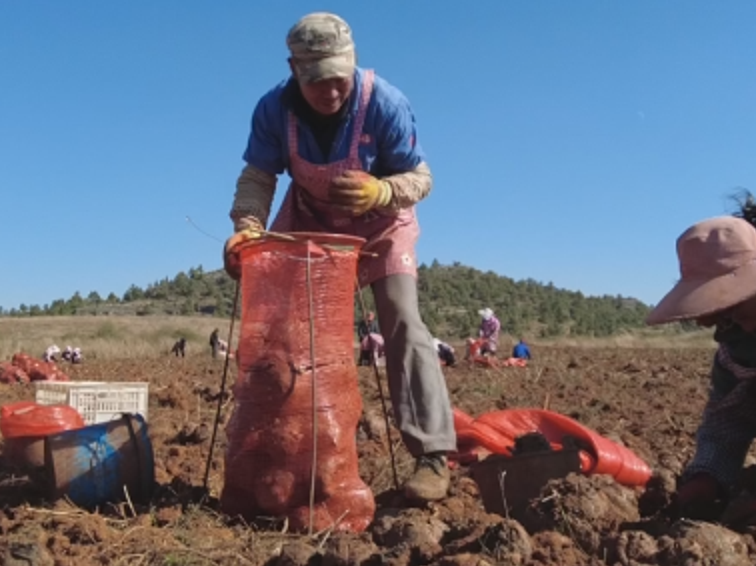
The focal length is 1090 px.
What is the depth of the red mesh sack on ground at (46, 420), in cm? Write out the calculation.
Edge pixels: (0, 422), (82, 417)
Real size ≈ 32.5 cm
Size in pixels = √((82 - 0)² + (422 - 417)²) = 82 px
Depth = focal length × real size / size in pixels = 1090 × 32.5 / 82 = 432.0 cm
